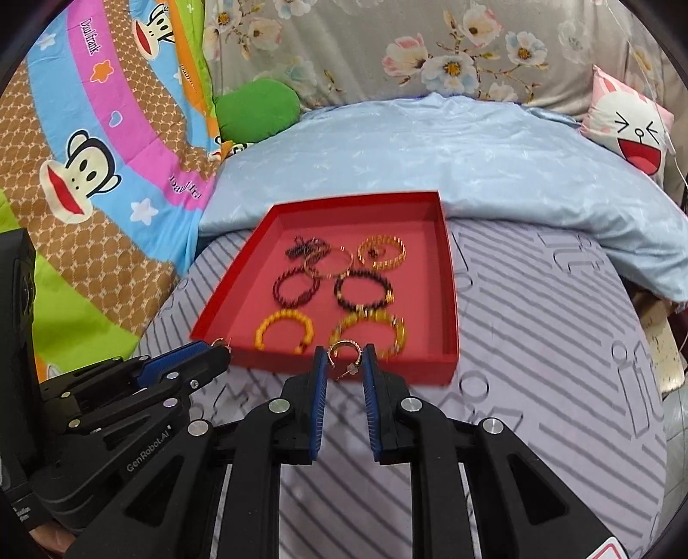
### Range to point x=502, y=359 (millimeters)?
195 millimeters

### Range to point x=350, y=182 (millimeters)?
405 millimeters

### Range to point x=383, y=471 (millimeters)?
159 millimeters

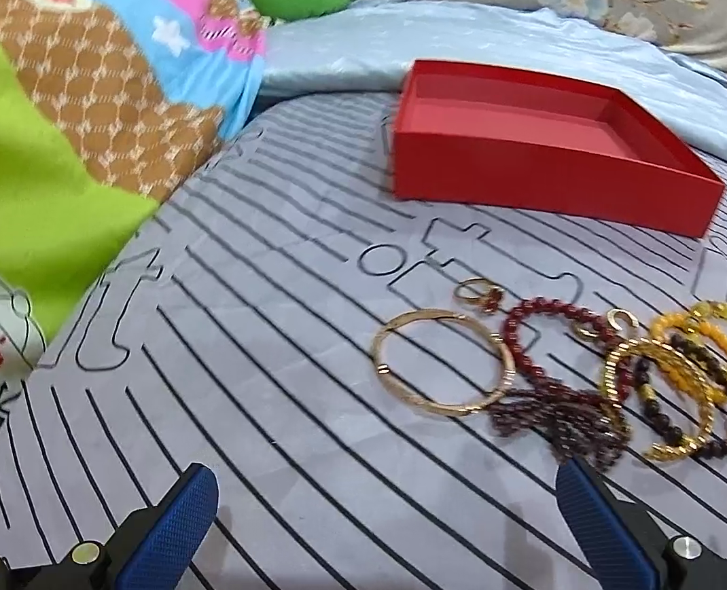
### Range to point x=401, y=303 (millimeters)?
202 millimeters

### Range to point x=278, y=7 (millimeters)?
797 millimeters

### Range to point x=52, y=394 (millimeters)?
167 millimeters

